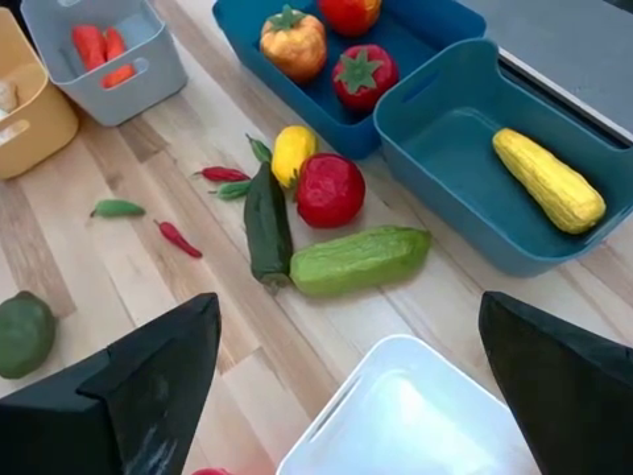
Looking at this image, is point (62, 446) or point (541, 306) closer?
point (62, 446)

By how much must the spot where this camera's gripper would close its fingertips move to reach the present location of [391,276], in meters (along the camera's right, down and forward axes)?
(0.055, 0.014, 0.263)

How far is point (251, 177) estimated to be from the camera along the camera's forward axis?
0.464 meters

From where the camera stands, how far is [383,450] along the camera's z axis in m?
0.330

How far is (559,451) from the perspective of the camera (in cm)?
7.8

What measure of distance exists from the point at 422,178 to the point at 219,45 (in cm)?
36.1

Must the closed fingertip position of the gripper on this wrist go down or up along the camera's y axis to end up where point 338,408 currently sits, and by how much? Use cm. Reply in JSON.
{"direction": "down", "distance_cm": 10.8}

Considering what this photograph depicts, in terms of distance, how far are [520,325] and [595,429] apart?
0.078 ft

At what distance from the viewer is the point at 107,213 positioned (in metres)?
0.462

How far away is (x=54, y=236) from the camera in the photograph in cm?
47.0

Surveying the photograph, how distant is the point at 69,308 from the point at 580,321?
1.548ft

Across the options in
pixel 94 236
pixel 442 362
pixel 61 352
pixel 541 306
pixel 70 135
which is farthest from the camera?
pixel 70 135

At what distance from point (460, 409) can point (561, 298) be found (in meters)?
0.128

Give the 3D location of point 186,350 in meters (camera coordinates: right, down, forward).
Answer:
(-0.025, 0.022, 0.082)

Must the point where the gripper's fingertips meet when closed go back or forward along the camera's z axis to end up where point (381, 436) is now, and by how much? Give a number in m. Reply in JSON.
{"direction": "forward", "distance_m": 0.225}

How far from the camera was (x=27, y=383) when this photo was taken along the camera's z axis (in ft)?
1.313

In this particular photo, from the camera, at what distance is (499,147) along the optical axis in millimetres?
410

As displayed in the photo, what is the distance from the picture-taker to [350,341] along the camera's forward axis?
14.69 inches

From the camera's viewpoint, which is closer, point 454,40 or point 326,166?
point 326,166

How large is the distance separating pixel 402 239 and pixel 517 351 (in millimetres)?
279

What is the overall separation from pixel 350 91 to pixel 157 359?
0.394 m

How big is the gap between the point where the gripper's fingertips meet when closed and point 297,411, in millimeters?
277

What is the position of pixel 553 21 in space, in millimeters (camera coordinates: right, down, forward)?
(864, -788, 1570)

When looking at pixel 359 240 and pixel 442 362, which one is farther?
pixel 359 240

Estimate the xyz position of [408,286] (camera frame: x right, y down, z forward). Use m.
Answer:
(0.082, 0.044, 0.386)

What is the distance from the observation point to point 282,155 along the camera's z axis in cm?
41.7

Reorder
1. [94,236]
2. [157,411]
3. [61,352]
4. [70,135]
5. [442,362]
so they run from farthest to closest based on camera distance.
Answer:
1. [70,135]
2. [94,236]
3. [61,352]
4. [442,362]
5. [157,411]
